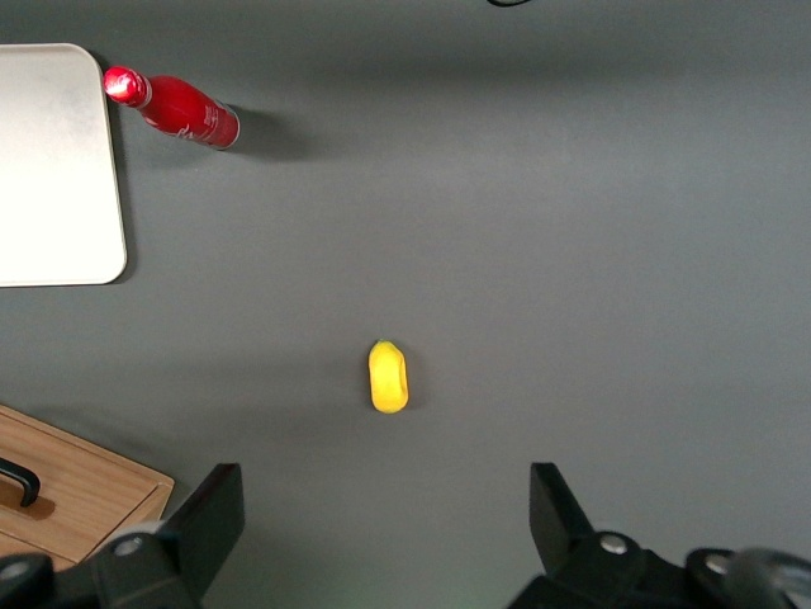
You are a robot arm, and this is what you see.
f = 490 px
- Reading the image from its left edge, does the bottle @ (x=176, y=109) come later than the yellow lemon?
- No
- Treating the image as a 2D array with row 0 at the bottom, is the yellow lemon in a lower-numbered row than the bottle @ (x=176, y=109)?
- Yes
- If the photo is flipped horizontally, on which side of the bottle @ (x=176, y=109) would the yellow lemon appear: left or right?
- Left
